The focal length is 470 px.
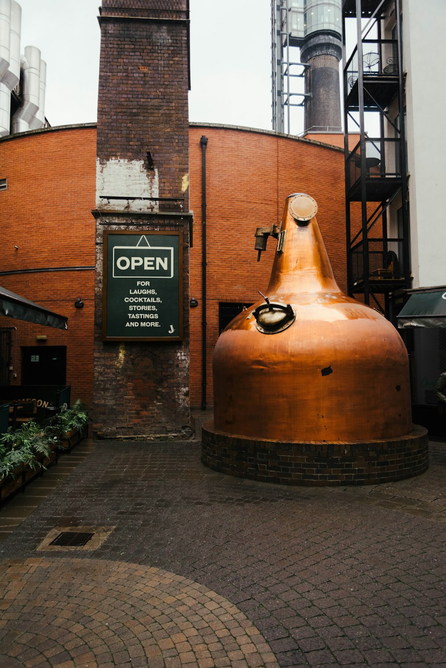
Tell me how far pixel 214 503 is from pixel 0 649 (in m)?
3.16

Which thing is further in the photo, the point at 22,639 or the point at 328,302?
the point at 328,302

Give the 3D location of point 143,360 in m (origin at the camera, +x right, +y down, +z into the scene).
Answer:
(-1.74, 0.57, 10.23)

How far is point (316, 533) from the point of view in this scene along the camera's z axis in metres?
4.81

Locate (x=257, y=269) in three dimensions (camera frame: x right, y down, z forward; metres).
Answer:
(1.22, -2.27, 16.53)

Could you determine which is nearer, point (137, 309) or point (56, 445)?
point (56, 445)

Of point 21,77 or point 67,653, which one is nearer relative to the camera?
point 67,653

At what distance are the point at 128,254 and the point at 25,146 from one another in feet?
30.4

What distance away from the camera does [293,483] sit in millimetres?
6523

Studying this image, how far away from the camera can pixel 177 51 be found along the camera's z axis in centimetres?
1106

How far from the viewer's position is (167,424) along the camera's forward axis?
1018 centimetres

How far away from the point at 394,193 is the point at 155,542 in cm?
1242

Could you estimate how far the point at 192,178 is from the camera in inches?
640

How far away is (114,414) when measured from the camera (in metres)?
10.1

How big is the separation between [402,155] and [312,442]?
31.2 feet

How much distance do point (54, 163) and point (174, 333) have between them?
9666mm

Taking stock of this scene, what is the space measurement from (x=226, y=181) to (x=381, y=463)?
1237 centimetres

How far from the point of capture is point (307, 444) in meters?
6.48

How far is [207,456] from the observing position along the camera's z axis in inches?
303

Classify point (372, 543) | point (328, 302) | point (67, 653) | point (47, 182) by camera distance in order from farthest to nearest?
point (47, 182), point (328, 302), point (372, 543), point (67, 653)

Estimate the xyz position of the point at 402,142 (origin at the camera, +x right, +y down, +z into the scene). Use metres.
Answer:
(4.82, -5.14, 12.59)

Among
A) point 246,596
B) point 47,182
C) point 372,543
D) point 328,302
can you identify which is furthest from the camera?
point 47,182

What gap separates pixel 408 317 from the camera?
10234 millimetres
